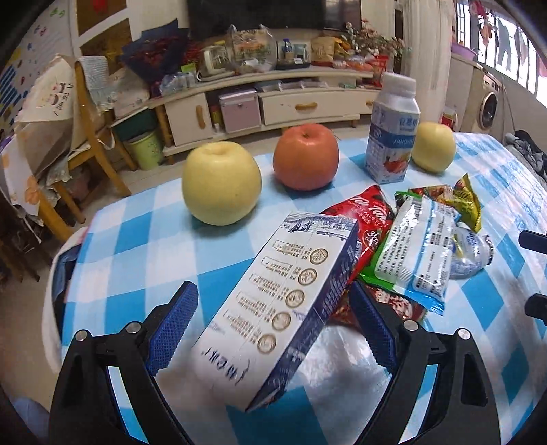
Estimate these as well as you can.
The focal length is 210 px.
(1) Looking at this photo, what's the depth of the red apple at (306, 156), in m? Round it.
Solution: ~0.20 meters.
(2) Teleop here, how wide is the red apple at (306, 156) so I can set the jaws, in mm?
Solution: ~72 millimeters.
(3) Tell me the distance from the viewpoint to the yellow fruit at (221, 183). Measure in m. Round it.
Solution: ~0.17 meters.
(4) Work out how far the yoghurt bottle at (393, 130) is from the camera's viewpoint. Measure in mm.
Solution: ~185 millimeters.
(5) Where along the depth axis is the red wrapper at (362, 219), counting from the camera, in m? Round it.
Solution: ~0.17 meters.
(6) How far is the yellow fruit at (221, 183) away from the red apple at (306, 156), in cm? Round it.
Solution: ~9 centimeters.
